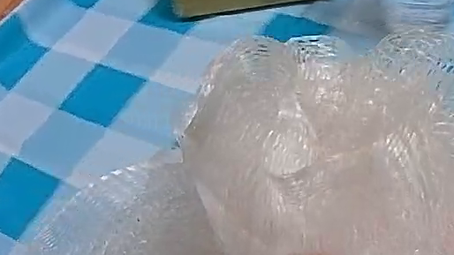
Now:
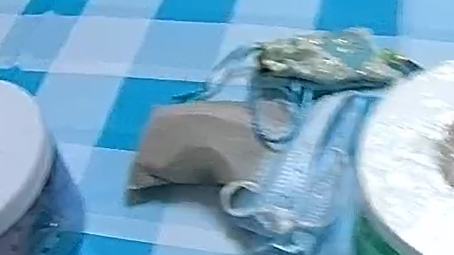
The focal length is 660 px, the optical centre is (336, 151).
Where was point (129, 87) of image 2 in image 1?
out of view
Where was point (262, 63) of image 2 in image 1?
out of view
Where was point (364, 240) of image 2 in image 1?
out of view
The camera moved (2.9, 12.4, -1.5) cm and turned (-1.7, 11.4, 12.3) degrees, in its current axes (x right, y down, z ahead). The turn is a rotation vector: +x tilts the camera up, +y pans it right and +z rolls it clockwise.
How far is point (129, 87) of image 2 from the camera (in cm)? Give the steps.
Same point in image 1: out of view, so can't triangulate
Depth by eye ≈ 39.6 cm
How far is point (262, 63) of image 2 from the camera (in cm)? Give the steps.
Same point in image 1: out of view, so can't triangulate
Depth by eye ≈ 38.4 cm
